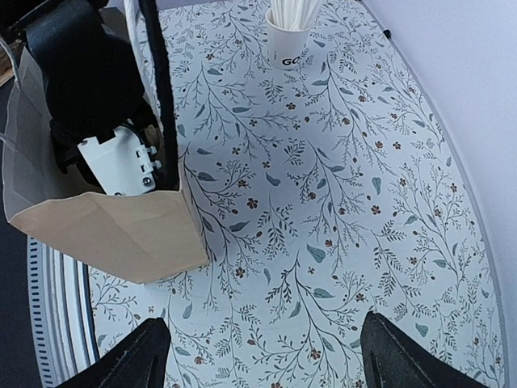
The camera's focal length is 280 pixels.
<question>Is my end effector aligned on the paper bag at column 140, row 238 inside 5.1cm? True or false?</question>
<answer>false</answer>
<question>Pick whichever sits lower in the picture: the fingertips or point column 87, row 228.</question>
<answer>the fingertips</answer>
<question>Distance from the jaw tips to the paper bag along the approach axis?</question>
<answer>roughly 11.2cm</answer>
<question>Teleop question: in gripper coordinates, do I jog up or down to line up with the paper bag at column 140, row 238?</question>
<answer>down</answer>
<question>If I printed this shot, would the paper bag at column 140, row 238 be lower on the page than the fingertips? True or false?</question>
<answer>false</answer>
